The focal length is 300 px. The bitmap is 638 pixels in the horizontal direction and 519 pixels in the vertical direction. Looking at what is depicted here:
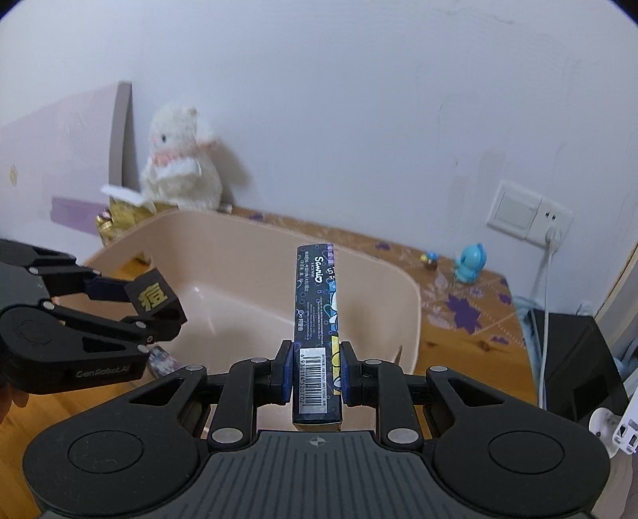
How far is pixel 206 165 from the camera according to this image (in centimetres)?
48.6

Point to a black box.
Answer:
(574, 359)

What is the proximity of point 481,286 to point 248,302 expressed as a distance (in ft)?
1.282

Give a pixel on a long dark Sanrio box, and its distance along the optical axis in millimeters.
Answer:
(317, 319), 142 millimeters

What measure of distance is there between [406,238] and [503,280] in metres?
0.211

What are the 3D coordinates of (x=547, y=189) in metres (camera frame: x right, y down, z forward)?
(0.408, -0.161, 0.396)

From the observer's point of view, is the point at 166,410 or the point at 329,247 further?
the point at 329,247

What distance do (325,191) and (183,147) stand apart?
0.884 ft

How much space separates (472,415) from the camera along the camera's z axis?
6.1 cm

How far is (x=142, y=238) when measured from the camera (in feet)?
0.960

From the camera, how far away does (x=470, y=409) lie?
0.207 feet

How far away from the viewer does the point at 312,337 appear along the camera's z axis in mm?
136

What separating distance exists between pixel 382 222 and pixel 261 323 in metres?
0.308

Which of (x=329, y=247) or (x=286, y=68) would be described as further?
(x=286, y=68)

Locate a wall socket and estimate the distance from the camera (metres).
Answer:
[526, 214], 0.432 metres

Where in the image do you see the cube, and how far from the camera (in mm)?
(154, 306), 187 mm

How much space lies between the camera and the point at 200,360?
305 millimetres

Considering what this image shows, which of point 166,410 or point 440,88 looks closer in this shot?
point 166,410

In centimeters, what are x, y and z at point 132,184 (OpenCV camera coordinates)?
(-47.4, -24.3, 62.1)

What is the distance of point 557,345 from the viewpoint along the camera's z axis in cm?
41.1

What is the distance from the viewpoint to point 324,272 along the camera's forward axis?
0.160 metres

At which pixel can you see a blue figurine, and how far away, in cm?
(473,262), 44.8 cm
